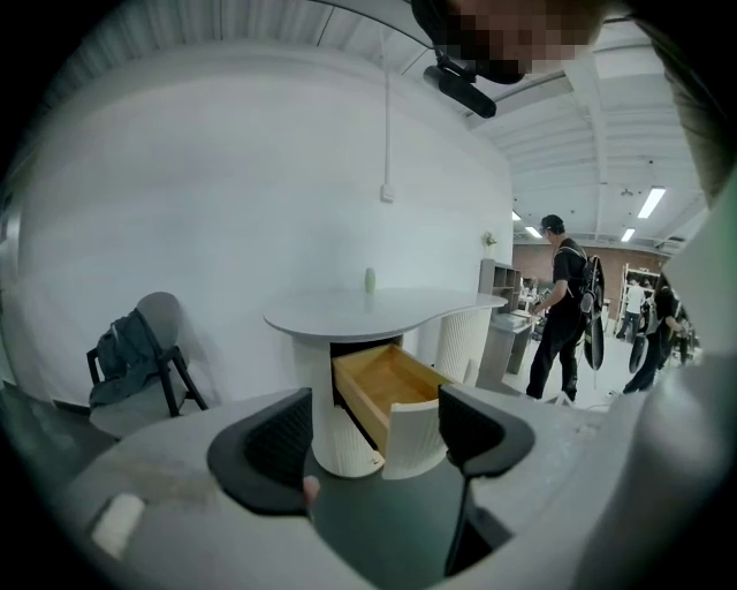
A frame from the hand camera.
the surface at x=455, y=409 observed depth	3.5 inches
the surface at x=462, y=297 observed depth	32.8 inches
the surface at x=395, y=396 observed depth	17.7 inches
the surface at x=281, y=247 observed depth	29.0 inches
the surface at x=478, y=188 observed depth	52.8 inches
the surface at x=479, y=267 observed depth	58.7 inches
